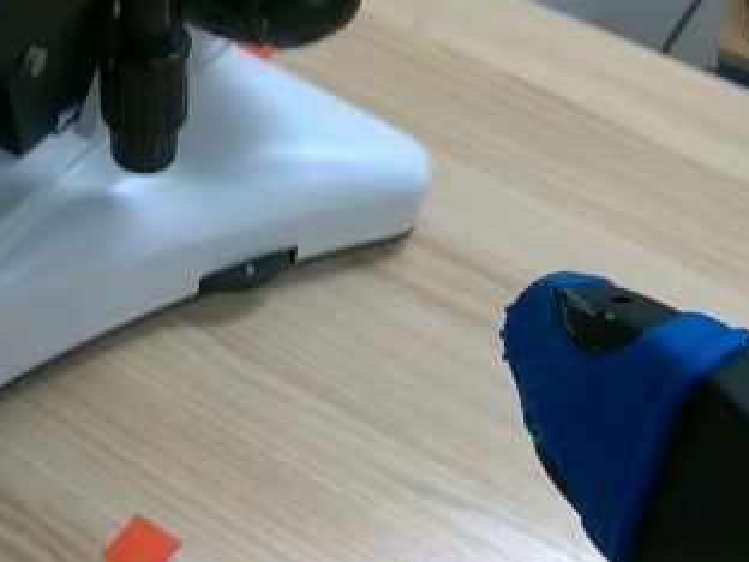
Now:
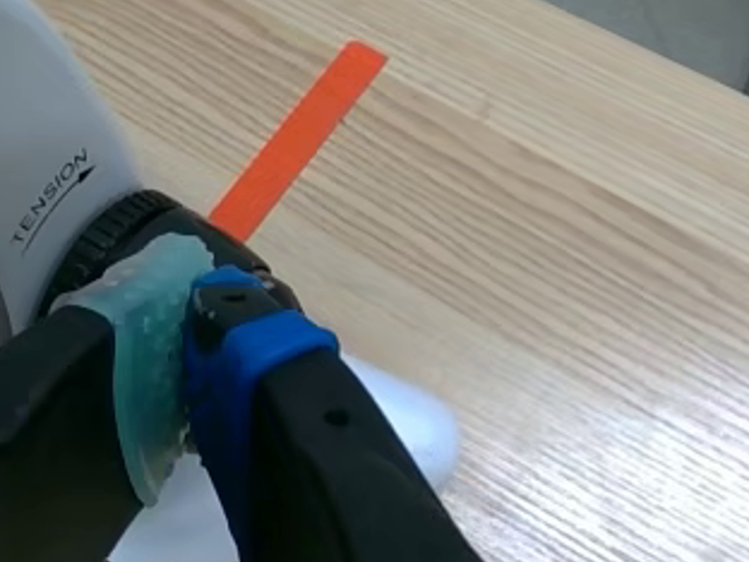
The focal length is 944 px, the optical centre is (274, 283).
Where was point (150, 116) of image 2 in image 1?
hidden
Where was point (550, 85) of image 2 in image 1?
[465, 14]
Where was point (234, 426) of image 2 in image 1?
on the gripper
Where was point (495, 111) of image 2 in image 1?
[426, 25]
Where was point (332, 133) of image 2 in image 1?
hidden
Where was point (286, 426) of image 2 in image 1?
on the gripper
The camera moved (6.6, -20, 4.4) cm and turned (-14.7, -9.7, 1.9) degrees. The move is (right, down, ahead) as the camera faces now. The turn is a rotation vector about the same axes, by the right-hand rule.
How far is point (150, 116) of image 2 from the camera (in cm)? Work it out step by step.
Match in image 1: hidden, so can't triangulate
Depth ≈ 41.3 cm
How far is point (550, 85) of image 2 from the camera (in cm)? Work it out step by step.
Match in image 1: (465, 14)
Lens distortion: small
Corrected for the turn = (465, 14) rotated by (14.7, 9.7, -1.9) degrees = (660, -311)
Shift in y = -311 - 85 = -396 px
Pixels from centre = -311 - 283 = -594 px
Depth = (focal length * move down - pixels from centre * move ahead) / shift = (944 * (-20) - (-594) * 4.4) / (-396) = (-18880 - (-2613.6)) / (-396) = -16266.4 / (-396) = 41.1 cm
